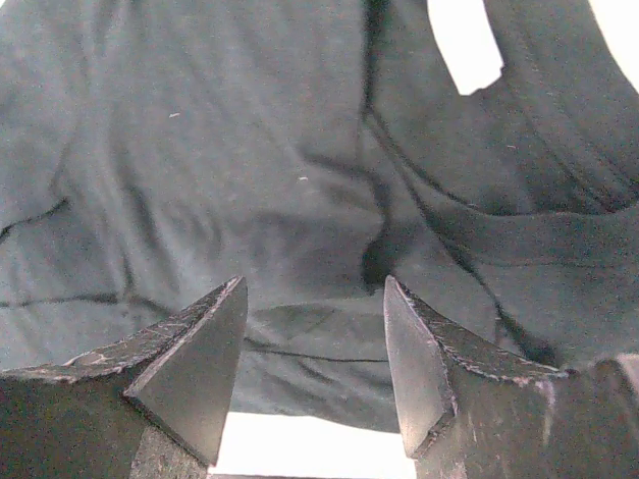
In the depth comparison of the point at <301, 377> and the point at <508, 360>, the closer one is the point at <508, 360>.
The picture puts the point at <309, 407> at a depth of 23.9 centimetres.
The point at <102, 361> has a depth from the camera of 7.6 centimetres.
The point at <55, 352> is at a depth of 36.0 centimetres.
